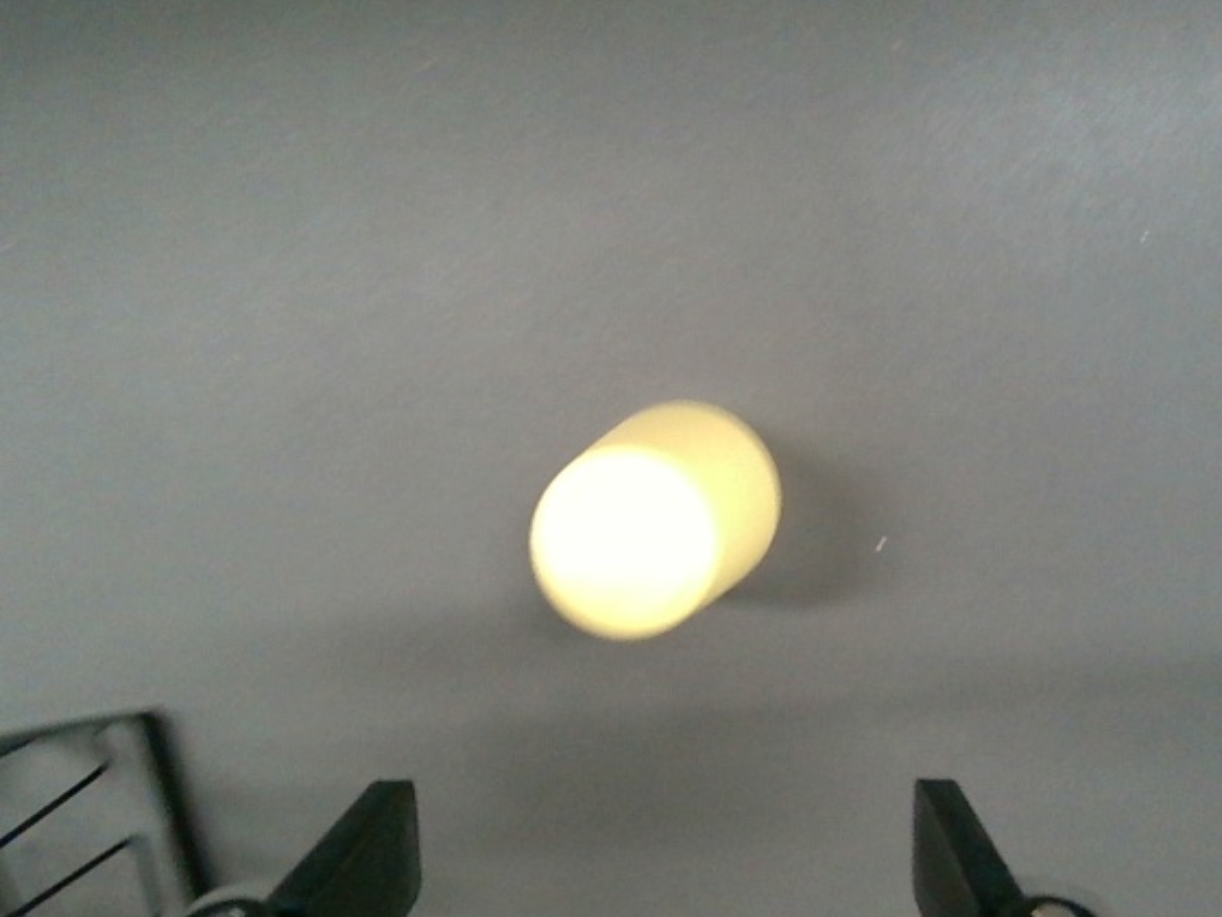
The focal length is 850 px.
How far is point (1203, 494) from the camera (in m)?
0.301
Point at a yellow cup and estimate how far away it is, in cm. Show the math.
Position in the image: (662, 514)
Endpoints: (599, 441), (711, 600)
Span in the image = √((711 − 599)² + (600 − 441)²) = 194 px
Physical span ≈ 5.9 cm
Distance = focal length × physical span / span in the image = 850 × 5.9 / 194 = 25.9 cm
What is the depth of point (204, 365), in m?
0.350
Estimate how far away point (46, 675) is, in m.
0.388
